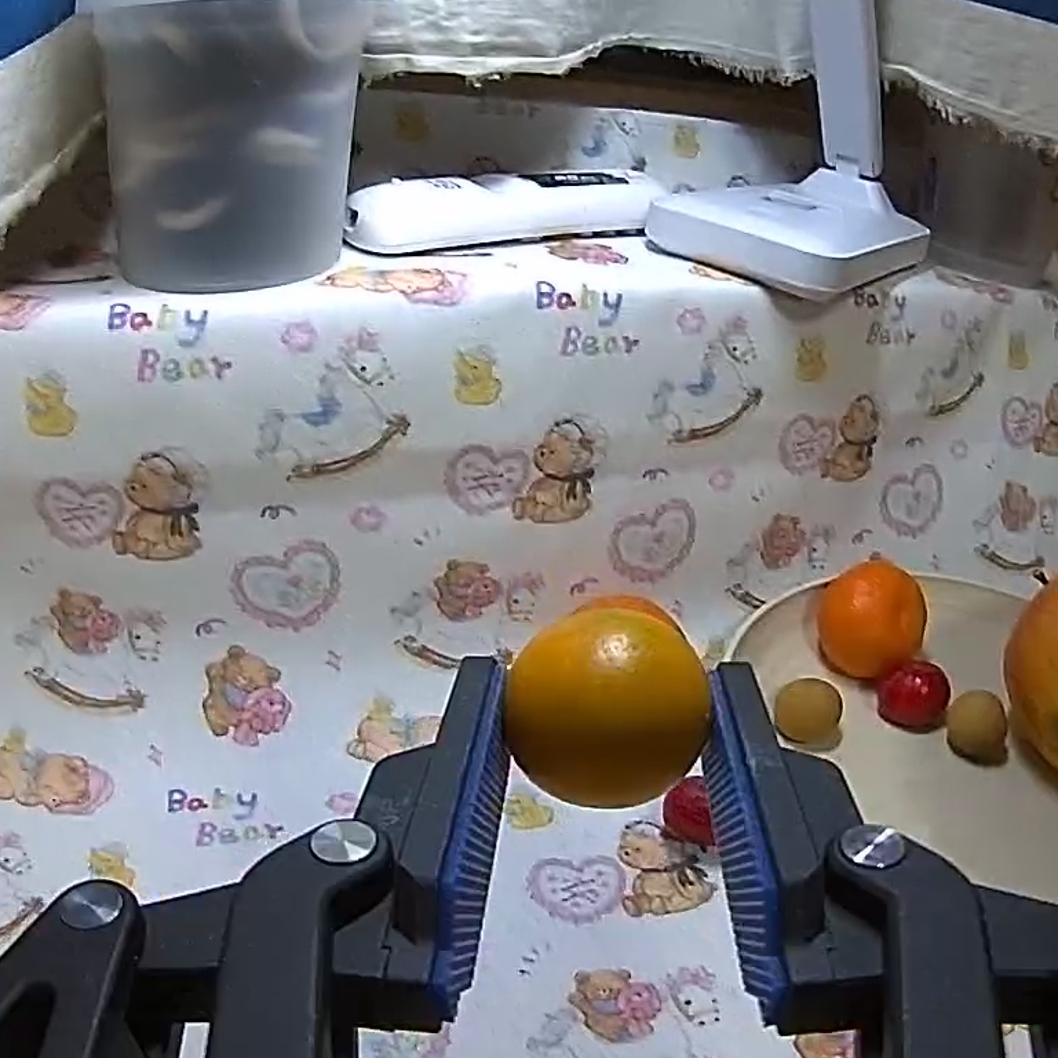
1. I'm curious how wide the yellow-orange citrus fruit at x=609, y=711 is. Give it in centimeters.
approx. 2.8 centimeters
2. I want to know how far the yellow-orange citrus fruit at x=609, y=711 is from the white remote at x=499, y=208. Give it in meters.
approx. 0.233 meters
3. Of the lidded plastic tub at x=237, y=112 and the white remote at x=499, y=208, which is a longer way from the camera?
the white remote
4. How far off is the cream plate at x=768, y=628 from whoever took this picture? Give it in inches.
approx. 12.5 inches
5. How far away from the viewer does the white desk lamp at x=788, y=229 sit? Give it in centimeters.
approx. 29.4 centimeters
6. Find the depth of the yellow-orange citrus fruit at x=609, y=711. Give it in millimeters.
approx. 103 millimeters
